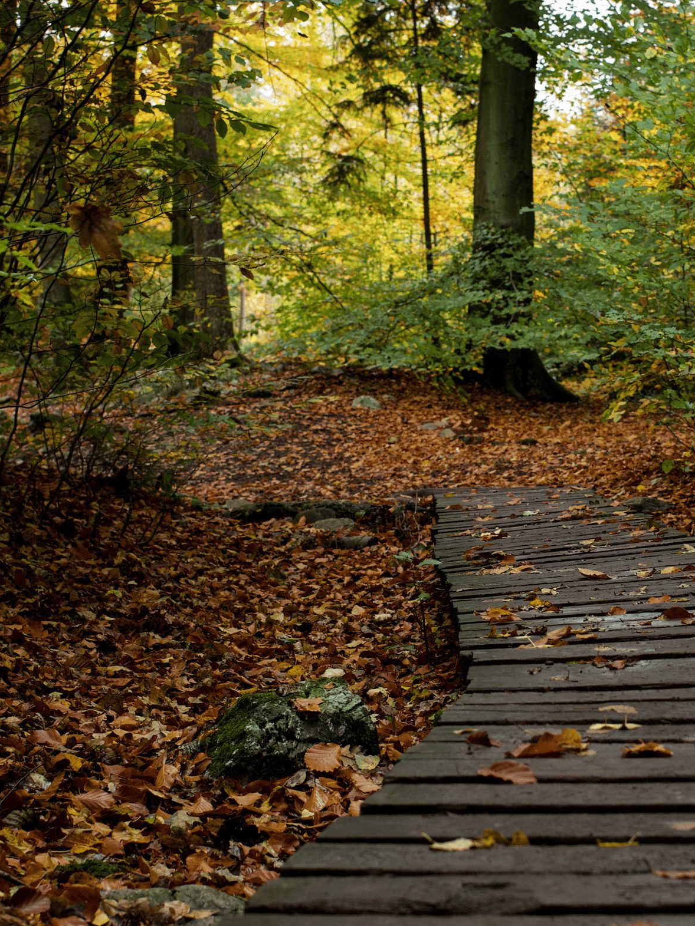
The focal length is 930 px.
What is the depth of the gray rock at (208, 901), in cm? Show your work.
Endpoints: (172, 893), (244, 904)
Physical size ≈ 23.4 cm
Size in pixels = √((244 - 172)² + (904 - 893)²) = 73 px
Distance = focal length × physical size / size in pixels = 930 × 23.4 / 73 = 298.1 cm
